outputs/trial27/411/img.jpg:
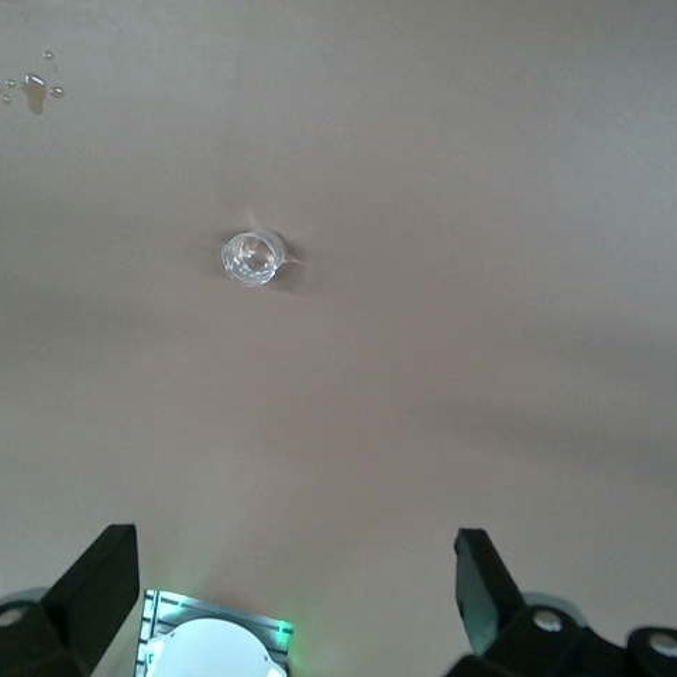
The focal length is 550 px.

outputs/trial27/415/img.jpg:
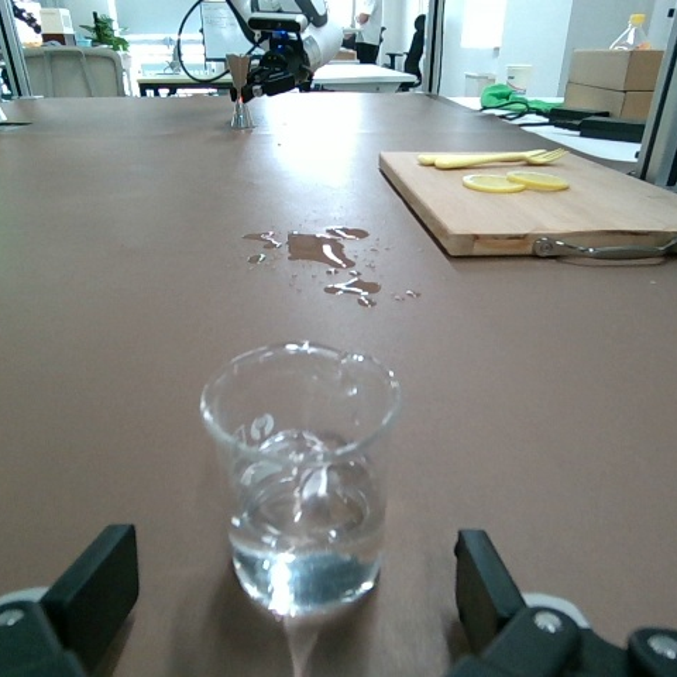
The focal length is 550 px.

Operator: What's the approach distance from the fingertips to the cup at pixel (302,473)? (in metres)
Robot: Projected onto the approach axis, the distance from the fingertips to the cup at pixel (302,473) comes to 0.030m.
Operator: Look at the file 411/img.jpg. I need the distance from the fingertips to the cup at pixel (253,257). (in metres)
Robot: The cup at pixel (253,257) lies roughly 0.417m from the fingertips.
